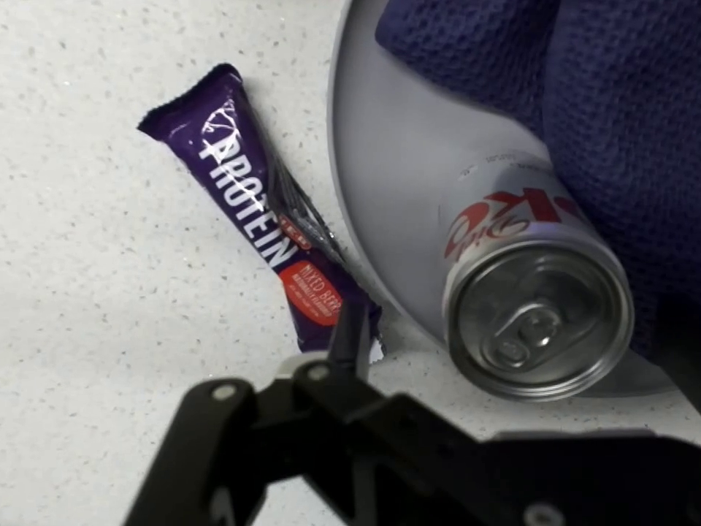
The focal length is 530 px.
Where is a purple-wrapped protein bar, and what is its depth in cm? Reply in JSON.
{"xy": [204, 125], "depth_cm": 21.9}
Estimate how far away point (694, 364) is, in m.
0.134
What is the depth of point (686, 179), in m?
0.202
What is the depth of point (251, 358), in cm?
28.7
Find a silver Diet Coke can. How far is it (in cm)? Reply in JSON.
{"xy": [538, 307], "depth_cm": 15.3}
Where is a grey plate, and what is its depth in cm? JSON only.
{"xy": [404, 130], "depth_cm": 23.2}
